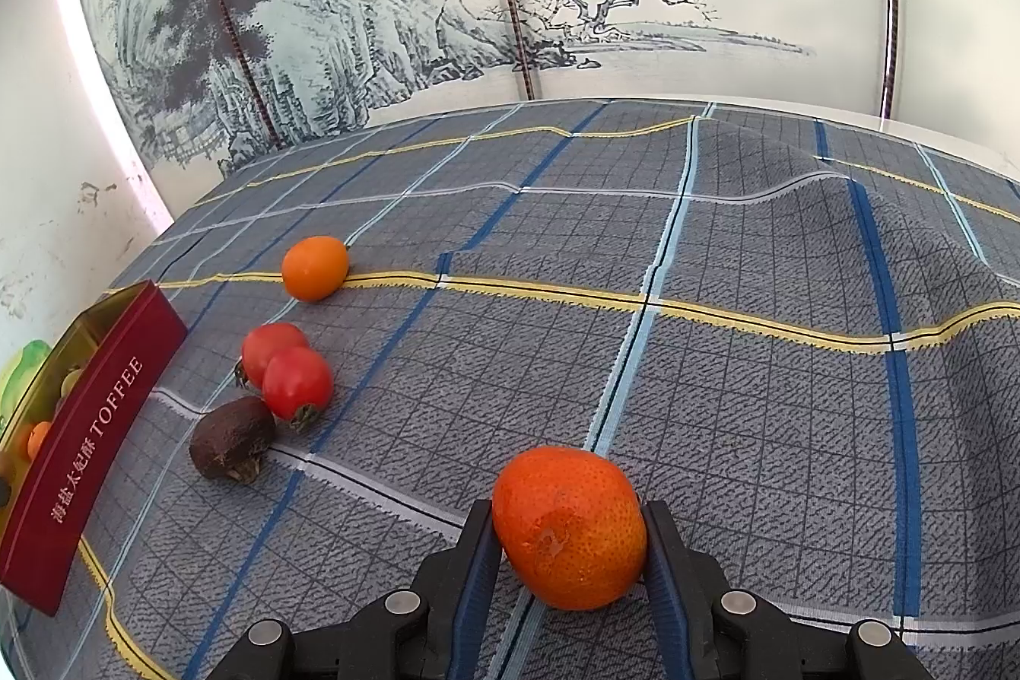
less depth (the dark fruit at column 233, row 440 vs the small orange fruit at column 570, row 531): the small orange fruit
the small orange fruit at column 570, row 531 breadth: 3.2 cm
the checked tablecloth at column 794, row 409 camera distance: 14.5 cm
est. distance the dark fruit at column 233, row 440 to the checked tablecloth: 20.2 cm
